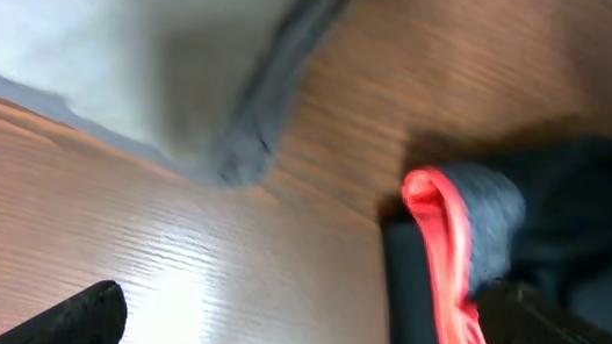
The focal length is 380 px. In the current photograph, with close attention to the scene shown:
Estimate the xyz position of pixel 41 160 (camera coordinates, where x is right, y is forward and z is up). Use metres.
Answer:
(-0.155, 0.217, 0.006)

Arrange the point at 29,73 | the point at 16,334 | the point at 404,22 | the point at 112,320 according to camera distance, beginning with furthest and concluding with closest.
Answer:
the point at 404,22
the point at 29,73
the point at 112,320
the point at 16,334

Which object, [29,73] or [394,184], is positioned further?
[394,184]

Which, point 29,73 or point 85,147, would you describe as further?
point 85,147

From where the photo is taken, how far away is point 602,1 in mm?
266

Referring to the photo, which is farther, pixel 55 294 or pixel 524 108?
pixel 524 108

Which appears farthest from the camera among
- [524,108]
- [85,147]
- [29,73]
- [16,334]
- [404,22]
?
[524,108]

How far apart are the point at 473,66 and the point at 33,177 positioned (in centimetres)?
28.6

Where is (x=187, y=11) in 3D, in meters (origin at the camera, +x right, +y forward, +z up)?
(-0.052, 0.164, 0.071)

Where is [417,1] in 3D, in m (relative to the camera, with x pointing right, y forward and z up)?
(0.073, 0.244, 0.111)

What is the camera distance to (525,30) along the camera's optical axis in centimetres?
25.9

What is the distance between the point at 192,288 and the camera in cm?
24.0

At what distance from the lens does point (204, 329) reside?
244 millimetres

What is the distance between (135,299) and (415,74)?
230 millimetres

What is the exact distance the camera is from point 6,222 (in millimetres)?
218

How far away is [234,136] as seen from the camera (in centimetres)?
19.5

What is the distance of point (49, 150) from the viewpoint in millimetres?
217

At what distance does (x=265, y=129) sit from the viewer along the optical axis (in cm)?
21.9

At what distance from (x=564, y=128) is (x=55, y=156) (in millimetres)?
340

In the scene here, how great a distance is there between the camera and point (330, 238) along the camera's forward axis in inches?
9.90

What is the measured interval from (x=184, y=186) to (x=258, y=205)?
4.7 centimetres

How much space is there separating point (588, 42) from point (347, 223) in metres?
0.22

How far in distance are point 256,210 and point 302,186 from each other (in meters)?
0.03
